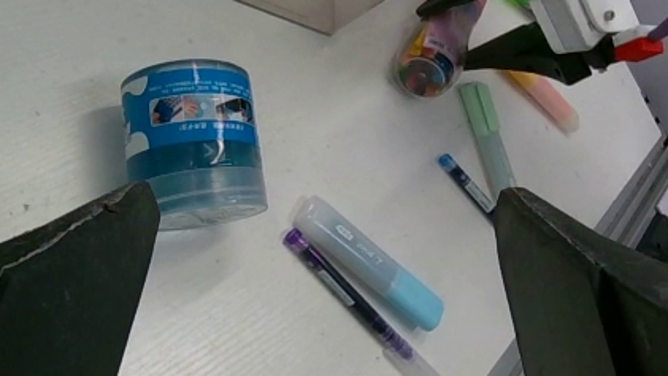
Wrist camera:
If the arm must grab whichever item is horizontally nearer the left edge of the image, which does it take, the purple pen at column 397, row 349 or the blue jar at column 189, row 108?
The blue jar.
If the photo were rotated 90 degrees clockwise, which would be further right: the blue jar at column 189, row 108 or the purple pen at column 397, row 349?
The blue jar.
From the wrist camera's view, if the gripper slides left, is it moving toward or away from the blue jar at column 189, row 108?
Toward.
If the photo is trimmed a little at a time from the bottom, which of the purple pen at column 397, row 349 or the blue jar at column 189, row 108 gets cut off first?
The purple pen.
